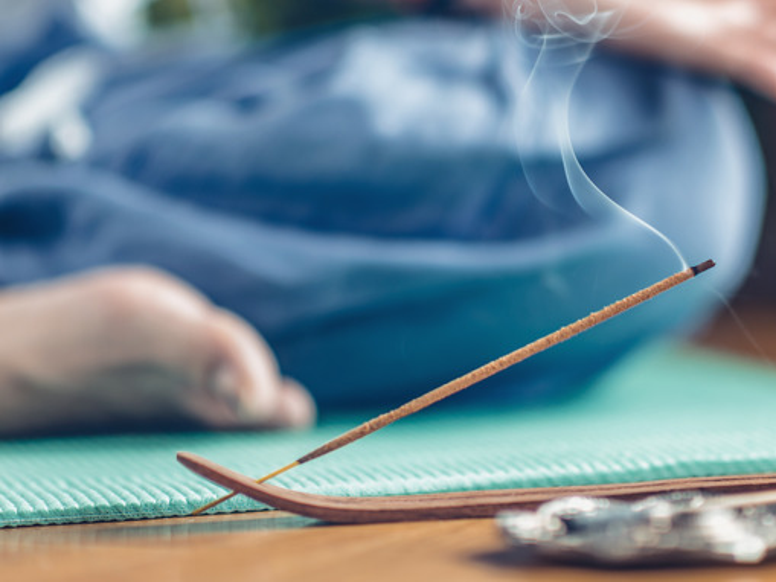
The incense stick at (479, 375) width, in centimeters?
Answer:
~0.3 cm
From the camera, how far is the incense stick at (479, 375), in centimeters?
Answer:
~49.3 cm
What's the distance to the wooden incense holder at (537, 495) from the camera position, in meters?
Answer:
~0.504 m
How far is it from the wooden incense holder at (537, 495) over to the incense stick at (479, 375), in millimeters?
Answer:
~39 mm
